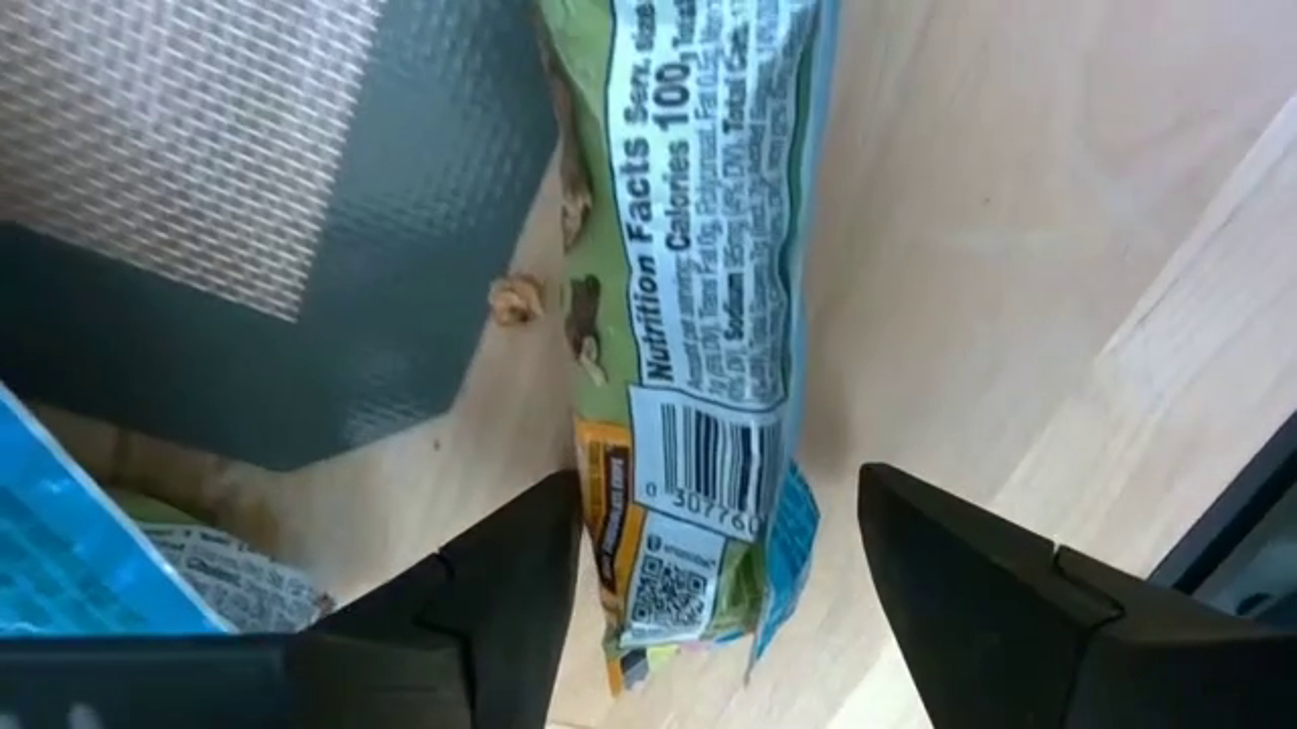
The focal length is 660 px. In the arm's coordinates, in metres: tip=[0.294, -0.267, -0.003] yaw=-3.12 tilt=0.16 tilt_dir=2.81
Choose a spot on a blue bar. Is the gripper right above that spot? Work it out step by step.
Blue bar: pixel (102, 537)
Where the gripper would land: (714, 485)
Offset right in the picture ≈ -0.080 m
Offset up in the picture ≈ 0.013 m (measured in the arm's xy plane; from this camera angle, the point appears below the landing spot)
Picture right, in the arm's axes = (cos(yaw), sin(yaw)) = (cos(-3.12), sin(-3.12)) = (-1.000, -0.022)
Picture up, in the arm's axes = (-sin(yaw), cos(yaw)) = (0.022, -1.000)
Move = offset right * picture right + offset up * picture up = -0.080 * (-1.000, -0.022) + 0.013 * (0.022, -1.000) = (0.080, -0.011) m
New position = tip + move = (0.294, -0.267) + (0.080, -0.011) = (0.374, -0.278) m
Length of the move = sqrt(0.080^2 + (-0.011)^2) = 0.081 m
Lined up (within 0.02 m)? 0.081 >= 0.02, so no
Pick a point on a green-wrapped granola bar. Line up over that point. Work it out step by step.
Green-wrapped granola bar: pixel (698, 284)
Where the gripper would land: (714, 485)
Offset right in the picture ≈ -0.008 m
Offset up in the picture ≈ 0.041 m
Picture right, in the arm's axes = (cos(yaw), sin(yaw)) = (cos(-3.12), sin(-3.12)) = (-1.000, -0.022)
Picture up, in the arm's axes = (-sin(yaw), cos(yaw)) = (0.022, -1.000)
Move = offset right * picture right + offset up * picture up = -0.008 * (-1.000, -0.022) + 0.041 * (0.022, -1.000) = (0.009, -0.041) m
New position = tip + move = (0.294, -0.267) + (0.009, -0.041) = (0.303, -0.308) m
Length of the move = sqrt(0.009^2 + (-0.041)^2) = 0.042 m
Lined up before the move (within 0.02 m)? 0.042 >= 0.02, so no
